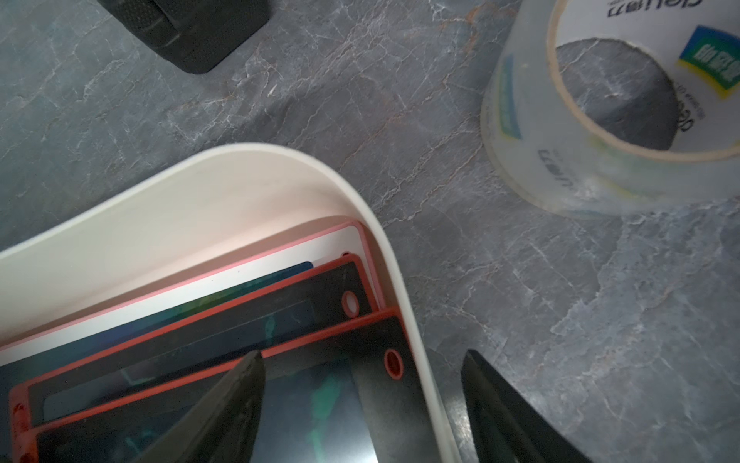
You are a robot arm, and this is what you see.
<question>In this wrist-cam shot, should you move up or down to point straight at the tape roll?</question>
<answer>Direction: up.</answer>
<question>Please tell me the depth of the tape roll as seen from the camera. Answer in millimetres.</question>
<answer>I'd say 93 mm.</answer>
